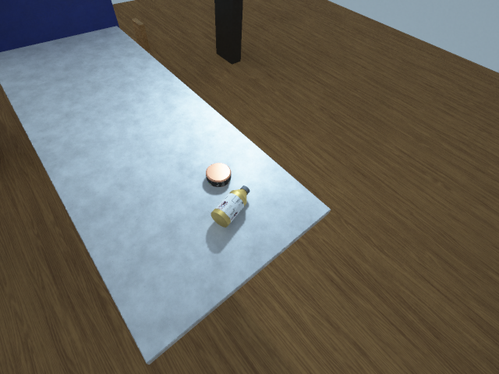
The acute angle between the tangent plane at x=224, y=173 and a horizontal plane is 1 deg.
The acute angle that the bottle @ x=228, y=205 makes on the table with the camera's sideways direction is 56 deg.
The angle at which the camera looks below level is 53 deg.
